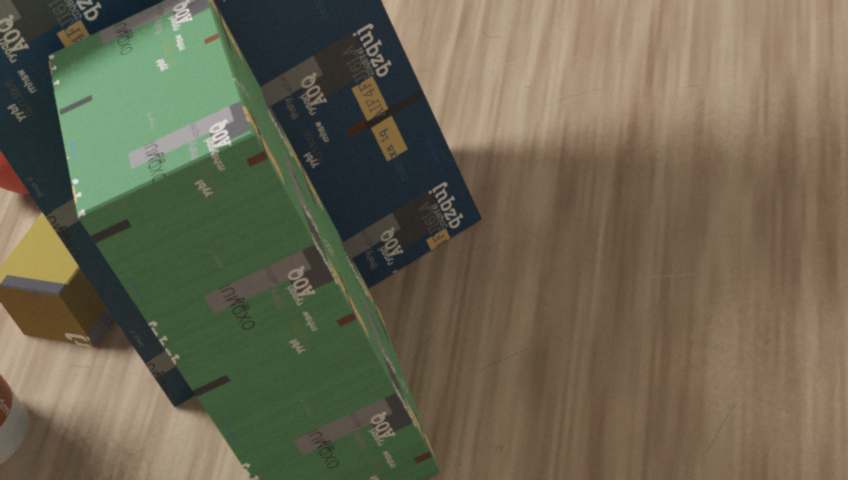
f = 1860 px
The distance between the lens and the surface at (336, 137) is 74.3 centimetres.
The distance between the lens and the box seen at (232, 250) is 61.5 centimetres.
The distance between the lens and the surface at (72, 27) is 67.0 centimetres.
